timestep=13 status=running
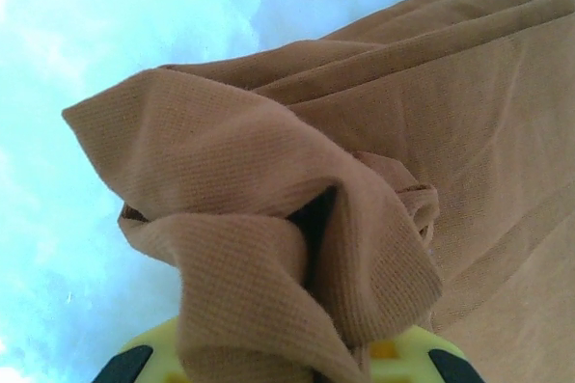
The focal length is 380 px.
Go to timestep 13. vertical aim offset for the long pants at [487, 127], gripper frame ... 0.018 metres up.
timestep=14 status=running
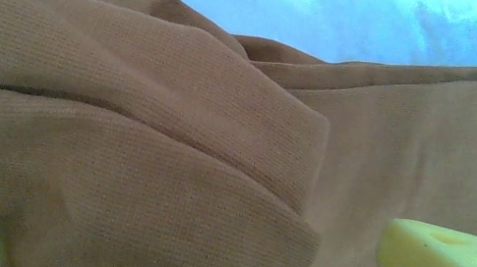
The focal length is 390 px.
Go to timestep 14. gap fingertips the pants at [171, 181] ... 0.020 metres.
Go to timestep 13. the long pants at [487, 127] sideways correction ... 0.083 metres right.
